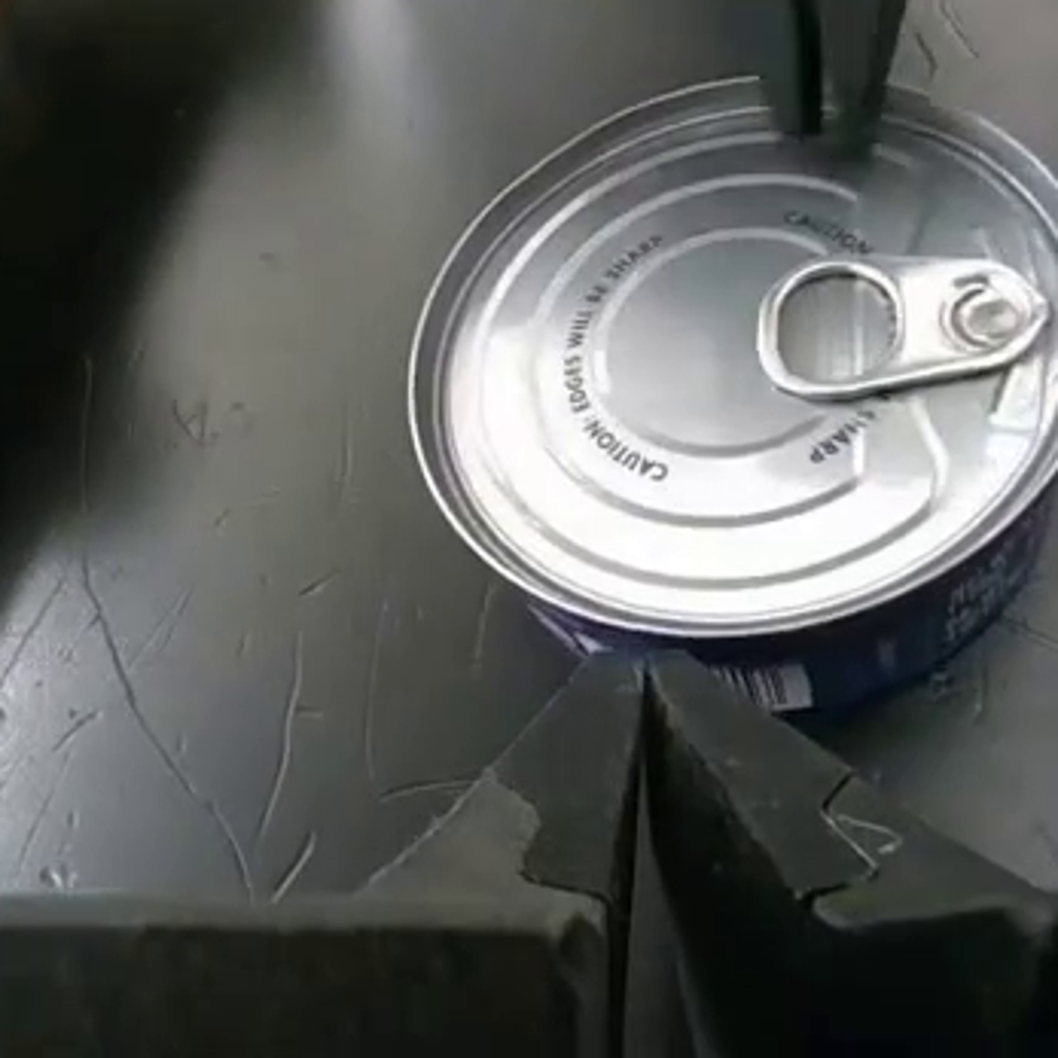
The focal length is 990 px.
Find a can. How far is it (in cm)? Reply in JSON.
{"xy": [766, 519], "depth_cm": 10.9}
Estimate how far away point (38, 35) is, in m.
0.28
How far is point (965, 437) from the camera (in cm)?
10.7
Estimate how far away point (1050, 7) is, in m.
0.18
